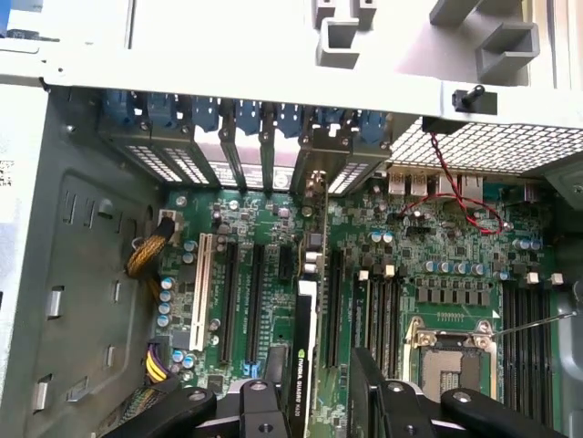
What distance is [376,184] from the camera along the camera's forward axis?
0.958ft

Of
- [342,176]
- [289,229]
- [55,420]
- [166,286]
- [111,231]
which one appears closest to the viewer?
[55,420]

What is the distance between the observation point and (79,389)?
182 millimetres

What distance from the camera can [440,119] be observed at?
153mm

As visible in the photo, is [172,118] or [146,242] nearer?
[172,118]

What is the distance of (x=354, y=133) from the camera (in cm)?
18.5

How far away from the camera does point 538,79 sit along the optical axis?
339 millimetres

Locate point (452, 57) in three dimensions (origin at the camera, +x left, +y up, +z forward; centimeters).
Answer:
(-15.0, 15.4, 32.9)

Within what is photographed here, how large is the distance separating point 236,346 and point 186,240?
0.090 m

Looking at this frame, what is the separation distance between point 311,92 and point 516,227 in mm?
246

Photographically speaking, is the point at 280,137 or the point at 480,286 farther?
the point at 480,286

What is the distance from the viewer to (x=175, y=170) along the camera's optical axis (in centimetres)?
23.8

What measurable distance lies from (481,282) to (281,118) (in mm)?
222

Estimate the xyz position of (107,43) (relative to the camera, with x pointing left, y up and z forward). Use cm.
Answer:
(14.3, 14.0, 27.7)

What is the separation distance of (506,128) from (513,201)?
13.3 centimetres

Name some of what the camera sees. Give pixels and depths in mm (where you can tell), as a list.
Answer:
- gpu (307, 346): 204 mm
- red-black wire (456, 191)

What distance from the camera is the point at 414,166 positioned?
0.263 m

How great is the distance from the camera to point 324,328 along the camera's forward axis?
0.911 ft
